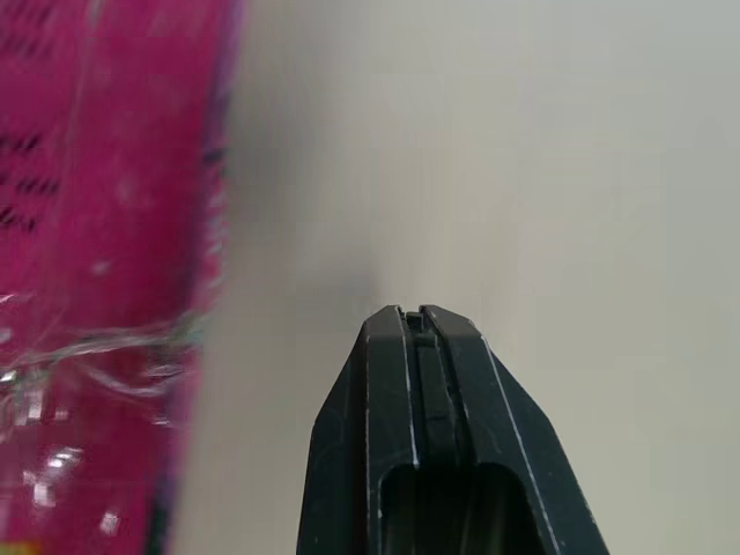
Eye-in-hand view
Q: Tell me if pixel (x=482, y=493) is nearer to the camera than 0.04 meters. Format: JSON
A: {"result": false}
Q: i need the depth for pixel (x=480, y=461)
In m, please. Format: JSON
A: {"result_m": 0.056}
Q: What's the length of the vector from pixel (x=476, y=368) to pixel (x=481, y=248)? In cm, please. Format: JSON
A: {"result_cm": 6.7}
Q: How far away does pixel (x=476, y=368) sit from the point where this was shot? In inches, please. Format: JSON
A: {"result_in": 2.7}
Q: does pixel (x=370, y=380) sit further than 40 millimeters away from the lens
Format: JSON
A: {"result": true}
